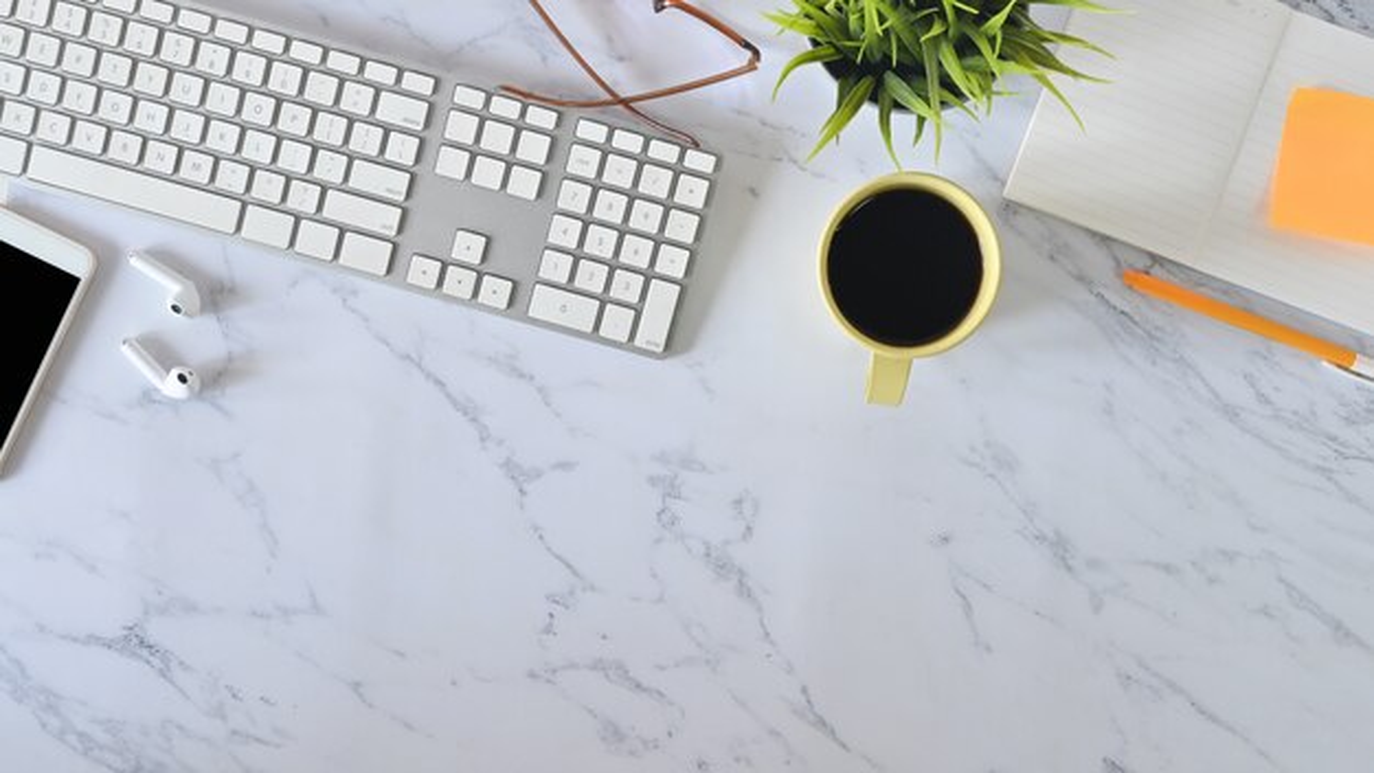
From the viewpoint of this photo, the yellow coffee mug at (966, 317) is 0.941 m away.
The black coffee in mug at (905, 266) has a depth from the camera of 0.950 m.
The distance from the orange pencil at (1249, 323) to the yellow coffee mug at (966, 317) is 0.156 m.
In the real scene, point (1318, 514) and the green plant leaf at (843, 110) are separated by 0.332 m, point to point.
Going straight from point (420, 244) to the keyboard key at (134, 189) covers 0.149 m.
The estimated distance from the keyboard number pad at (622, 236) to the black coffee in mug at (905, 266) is 0.145 m.
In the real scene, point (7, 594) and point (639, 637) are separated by 0.327 m, point to point.
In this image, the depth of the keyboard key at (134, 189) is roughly 0.971 m.
